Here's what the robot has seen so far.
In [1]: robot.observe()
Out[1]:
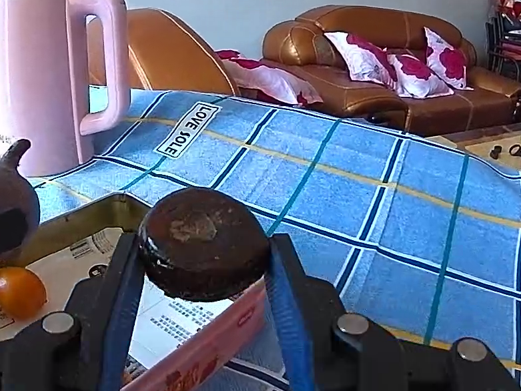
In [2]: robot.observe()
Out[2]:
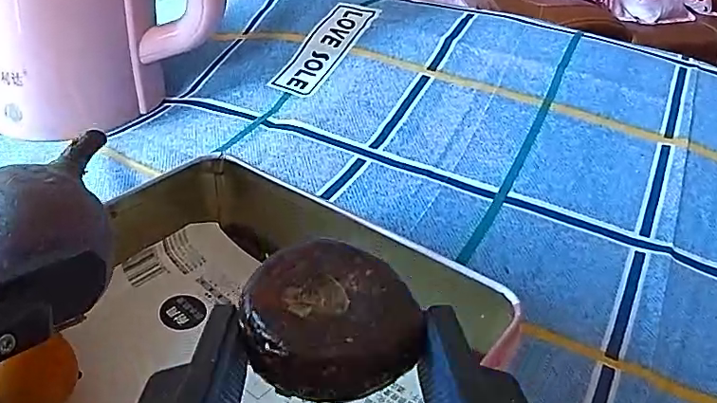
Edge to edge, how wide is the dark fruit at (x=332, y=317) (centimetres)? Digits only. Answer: 3.5
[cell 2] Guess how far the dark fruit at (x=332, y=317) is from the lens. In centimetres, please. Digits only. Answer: 10.7
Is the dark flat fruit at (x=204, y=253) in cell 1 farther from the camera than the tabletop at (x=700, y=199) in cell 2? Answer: no
